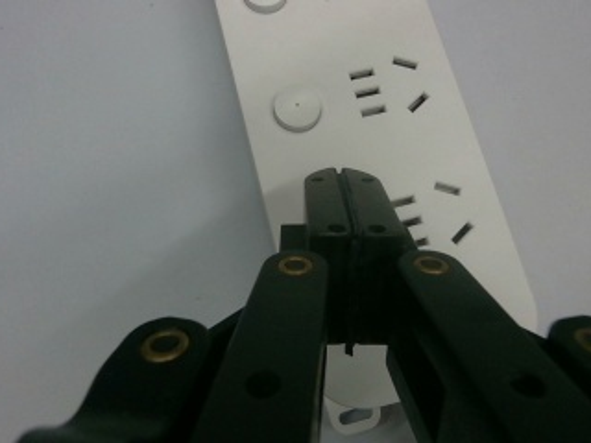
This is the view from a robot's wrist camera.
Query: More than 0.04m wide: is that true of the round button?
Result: no
